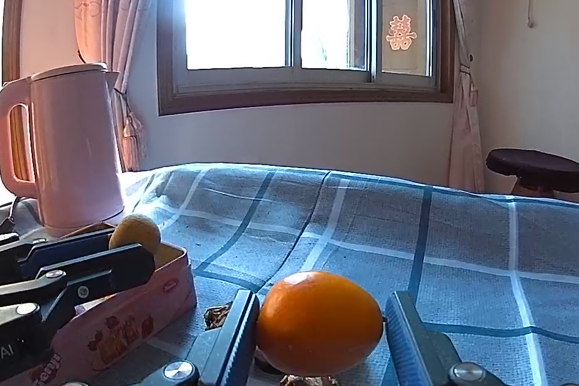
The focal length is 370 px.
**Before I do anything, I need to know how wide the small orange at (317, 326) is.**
39 millimetres

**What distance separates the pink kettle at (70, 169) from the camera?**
407 millimetres

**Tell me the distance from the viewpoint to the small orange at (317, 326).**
102 millimetres

